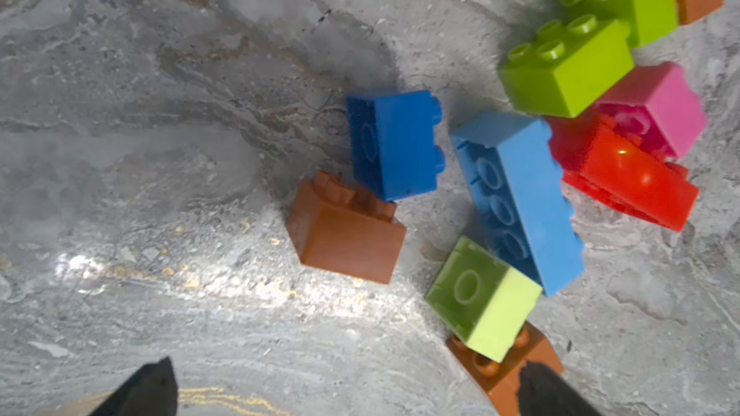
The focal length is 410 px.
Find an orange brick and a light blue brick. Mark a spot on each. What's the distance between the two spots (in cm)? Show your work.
Orange brick: at (498, 374), depth ~ 16.2 cm
Light blue brick: at (517, 196), depth ~ 14.7 cm
Offset in the image plane ~ 6.7 cm
Depth offset = 16.2 - 14.7 = 1.5 cm
Straight-line distance = sqrt(offset in the image plane**2 + depth offset**2) = sqrt(6.7**2 + 1.5**2) = 6.9 cm
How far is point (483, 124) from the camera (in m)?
0.164
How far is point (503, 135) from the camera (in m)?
0.147
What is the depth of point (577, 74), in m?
0.146
